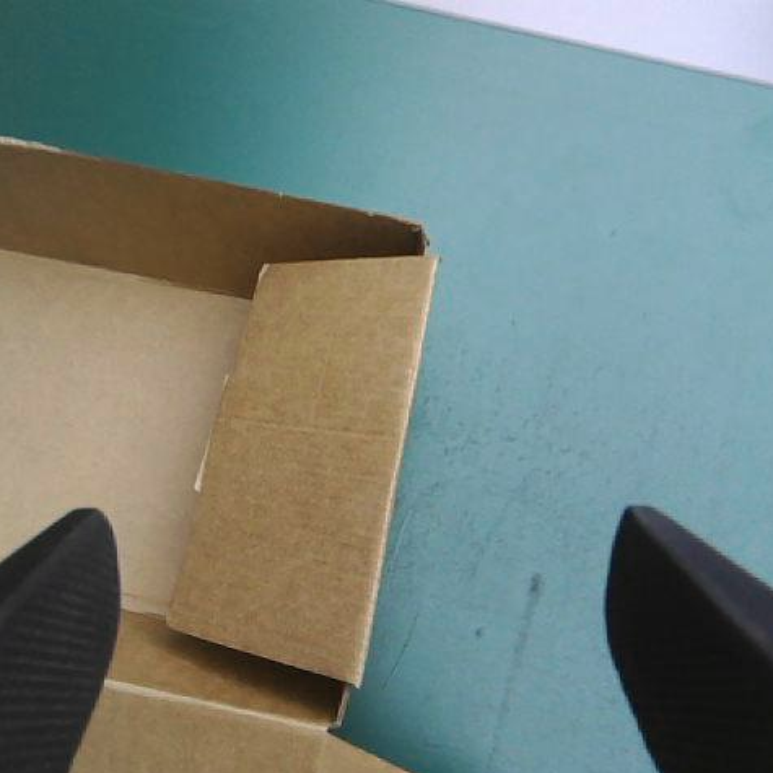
From the jaws, how far left or right is the box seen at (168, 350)? Round it.
Answer:
4 inches left
How far must I push the gripper forward so the fingertips line up with the box? Round it.
Answer:
12 inches
